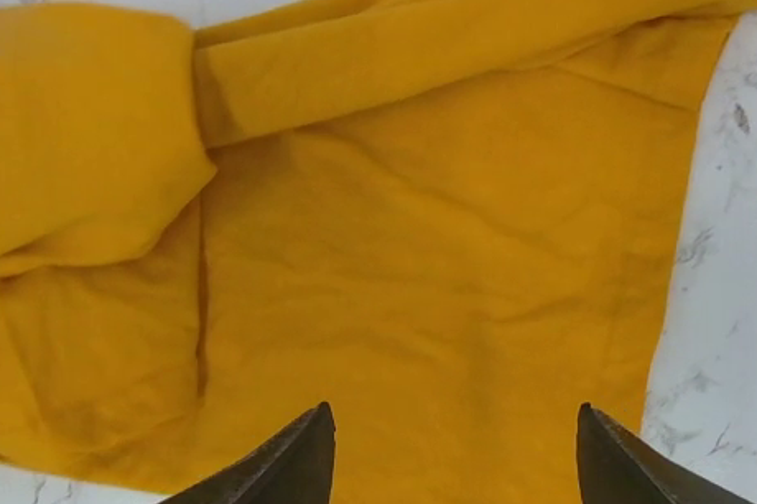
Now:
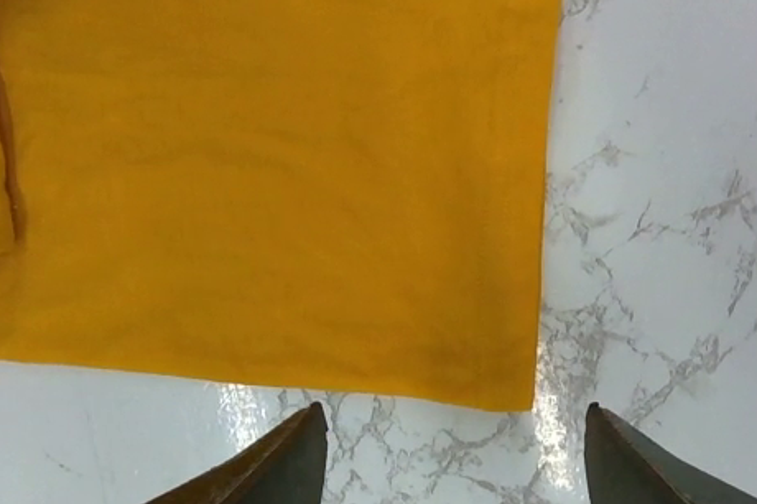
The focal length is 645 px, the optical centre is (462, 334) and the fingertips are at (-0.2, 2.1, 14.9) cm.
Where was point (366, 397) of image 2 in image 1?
out of view
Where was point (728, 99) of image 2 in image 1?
out of view
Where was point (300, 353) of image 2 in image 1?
out of view
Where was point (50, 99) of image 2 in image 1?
[242, 282]
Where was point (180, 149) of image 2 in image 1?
[344, 336]
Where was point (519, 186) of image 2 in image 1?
[623, 400]
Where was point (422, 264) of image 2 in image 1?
[535, 457]
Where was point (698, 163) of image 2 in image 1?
out of view
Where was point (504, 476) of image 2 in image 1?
out of view
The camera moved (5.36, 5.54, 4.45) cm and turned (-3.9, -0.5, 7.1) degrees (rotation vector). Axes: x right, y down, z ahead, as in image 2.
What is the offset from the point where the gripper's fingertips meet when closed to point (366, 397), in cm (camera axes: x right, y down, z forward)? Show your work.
Match in image 1: out of view, so can't triangulate
Estimated depth: about 23.9 cm
Right of the camera = (x - centre x) * depth / focal length = (366 - 462) * 23.9 / 645 = -3.6 cm
Down from the camera = (y - centre y) * depth / focal length = (397 - 334) * 23.9 / 645 = 2.3 cm
Offset = (right, down, depth) - fingertips = (-3.6, 2.3, 23.9) - (-0.2, 2.1, 14.9) = (-3.4, 0.2, 9.0) cm
Would the fingertips close on that exact spot? no
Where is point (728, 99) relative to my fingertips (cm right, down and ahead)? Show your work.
Match in image 1: out of view, so can't triangulate
Estimated depth: about 24.0 cm
Right of the camera = (x - centre x) * depth / focal length = (728 - 462) * 24.0 / 645 = 9.9 cm
Down from the camera = (y - centre y) * depth / focal length = (99 - 334) * 24.0 / 645 = -8.7 cm
Offset = (right, down, depth) - fingertips = (9.9, -8.7, 24.0) - (-0.2, 2.1, 14.9) = (10.1, -10.8, 9.1) cm
Would the fingertips close on that exact spot? no
